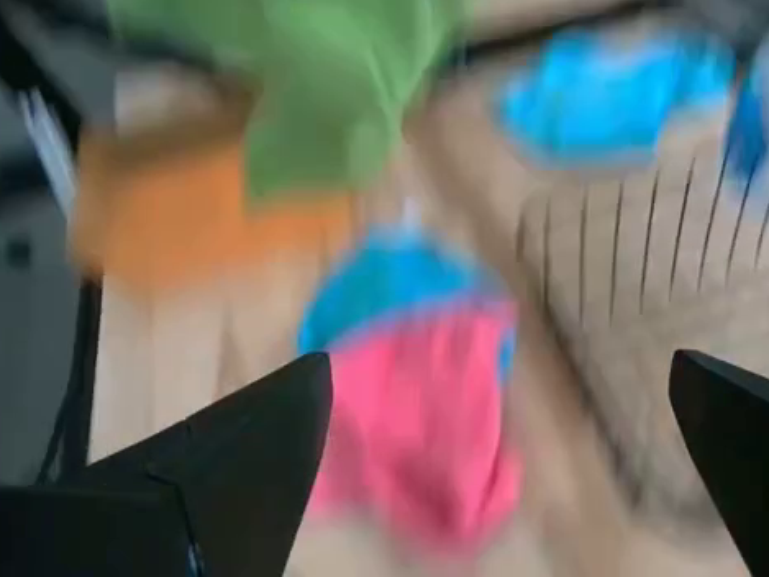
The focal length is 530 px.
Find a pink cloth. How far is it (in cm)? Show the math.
Pixel: (420, 463)
Edges: (413, 538), (424, 312)
Apparent size = √((424 - 413)² + (538 - 312)²) = 226 px
Real size ≈ 15.9 cm
Depth = focal length × real size / apparent size = 530 × 15.9 / 226 = 37.3 cm
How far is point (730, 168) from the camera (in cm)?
52.3
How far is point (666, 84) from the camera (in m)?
0.60
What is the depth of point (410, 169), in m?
0.59
